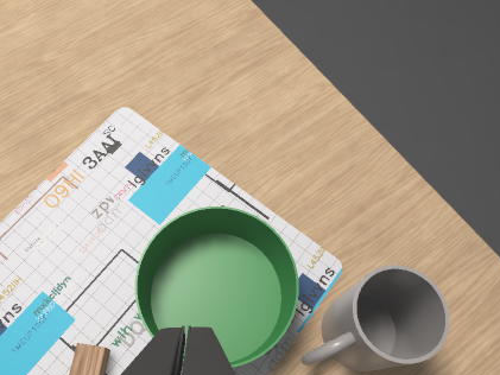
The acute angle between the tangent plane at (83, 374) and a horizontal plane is 0°.
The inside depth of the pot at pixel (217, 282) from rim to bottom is 5.5 cm.
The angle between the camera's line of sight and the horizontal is 66°.
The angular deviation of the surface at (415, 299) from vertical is 0°.
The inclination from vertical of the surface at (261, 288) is 90°.
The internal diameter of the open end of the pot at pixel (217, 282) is 13.3 cm.
